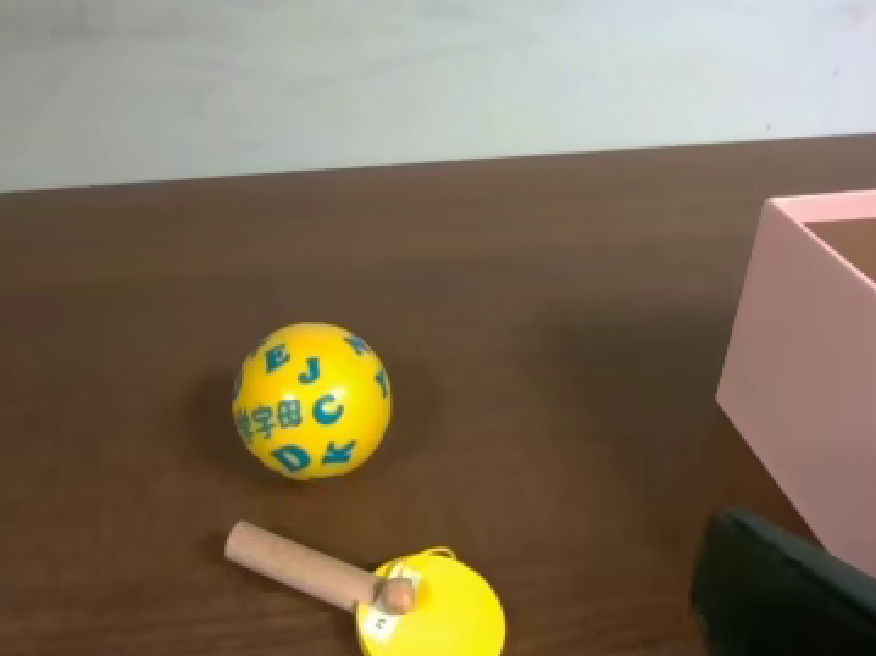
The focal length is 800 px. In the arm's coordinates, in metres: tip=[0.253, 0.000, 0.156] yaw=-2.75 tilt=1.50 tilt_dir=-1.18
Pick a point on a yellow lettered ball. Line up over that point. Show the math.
Yellow lettered ball: pixel (311, 403)
Going straight down, the gripper lands: below the image
Gap right in the image: about -0.011 m
Gap up in the image: about 0.171 m
Image right, in the arm's axes = (cos(yaw), sin(yaw)) = (cos(-2.75), sin(-2.75)) = (-0.924, -0.382)
Image up, in the arm's axes = (-sin(yaw), cos(yaw)) = (0.382, -0.924)
Move = gap right * image right + gap up * image up = -0.011 * (-0.924, -0.382) + 0.171 * (0.382, -0.924) = (0.075, -0.154) m
New position = tip + move = (0.253, 0.000) + (0.075, -0.154) = (0.328, -0.154) m
Length of the move = sqrt(0.075^2 + (-0.154)^2) = 0.171 m
Lined up before moving (within 0.02 m)? 0.171 >= 0.02, so no
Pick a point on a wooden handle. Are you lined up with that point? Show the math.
Wooden handle: pixel (303, 566)
Going straight down, the gripper lands: below the image
Gap right in the image: about -0.016 m
Gap up in the image: about 0.127 m
Image right, in the arm's axes = (cos(yaw), sin(yaw)) = (cos(-2.75), sin(-2.75)) = (-0.924, -0.382)
Image up, in the arm's axes = (-sin(yaw), cos(yaw)) = (0.382, -0.924)
Move = gap right * image right + gap up * image up = -0.016 * (-0.924, -0.382) + 0.127 * (0.382, -0.924) = (0.063, -0.111) m
New position = tip + move = (0.253, 0.000) + (0.063, -0.111) = (0.316, -0.111) m
Length of the move = sqrt(0.063^2 + (-0.111)^2) = 0.128 m
Lined up (within 0.02 m)? 0.128 >= 0.02, so no
